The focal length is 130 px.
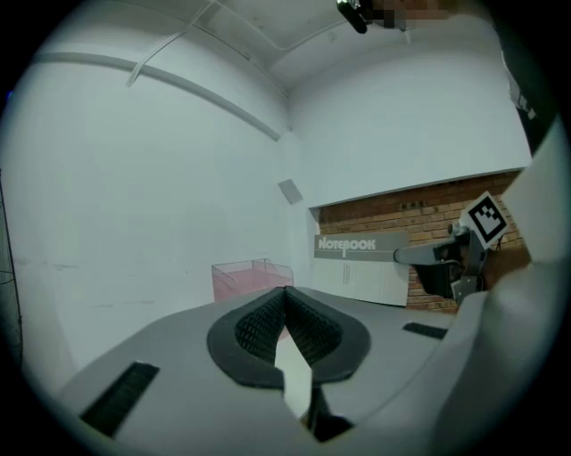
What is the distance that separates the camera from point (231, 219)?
28.10 inches

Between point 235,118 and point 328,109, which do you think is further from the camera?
point 328,109

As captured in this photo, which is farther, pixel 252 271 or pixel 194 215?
pixel 252 271

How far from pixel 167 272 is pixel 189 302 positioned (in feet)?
0.551

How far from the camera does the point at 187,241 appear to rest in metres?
0.524

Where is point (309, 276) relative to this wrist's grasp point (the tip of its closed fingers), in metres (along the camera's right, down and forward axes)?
(0.181, 0.339, 0.891)

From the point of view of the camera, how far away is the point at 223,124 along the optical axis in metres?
0.711

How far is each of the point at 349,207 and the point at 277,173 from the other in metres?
0.654

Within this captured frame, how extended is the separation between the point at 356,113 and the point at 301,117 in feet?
1.830

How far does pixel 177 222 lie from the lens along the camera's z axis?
1.637 feet

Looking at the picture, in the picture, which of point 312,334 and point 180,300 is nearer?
point 312,334

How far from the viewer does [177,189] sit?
1.654 ft

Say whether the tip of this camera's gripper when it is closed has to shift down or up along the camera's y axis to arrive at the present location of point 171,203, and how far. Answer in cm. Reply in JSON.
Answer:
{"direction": "up", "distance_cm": 15.4}

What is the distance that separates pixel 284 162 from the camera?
1.061 meters

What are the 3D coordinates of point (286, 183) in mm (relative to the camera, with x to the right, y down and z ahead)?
(15, -340, 1021)

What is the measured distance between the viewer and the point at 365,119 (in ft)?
2.612

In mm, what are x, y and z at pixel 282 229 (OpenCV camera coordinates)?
(-19, 23, 1039)

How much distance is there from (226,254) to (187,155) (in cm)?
54.9

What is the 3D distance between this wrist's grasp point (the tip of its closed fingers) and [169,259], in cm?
60.3

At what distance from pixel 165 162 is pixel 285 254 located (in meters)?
0.939

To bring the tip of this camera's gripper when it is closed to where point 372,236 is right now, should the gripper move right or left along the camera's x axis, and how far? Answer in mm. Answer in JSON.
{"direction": "right", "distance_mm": 160}

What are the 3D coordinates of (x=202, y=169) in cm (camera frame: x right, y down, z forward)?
(-42.9, -29.5, 60.4)

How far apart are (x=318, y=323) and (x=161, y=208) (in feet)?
2.206

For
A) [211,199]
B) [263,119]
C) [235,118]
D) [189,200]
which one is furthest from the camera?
[263,119]

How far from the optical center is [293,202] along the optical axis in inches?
44.52

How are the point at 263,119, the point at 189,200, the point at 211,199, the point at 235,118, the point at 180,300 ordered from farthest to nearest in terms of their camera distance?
the point at 263,119, the point at 235,118, the point at 211,199, the point at 189,200, the point at 180,300

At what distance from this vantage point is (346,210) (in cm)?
103.0
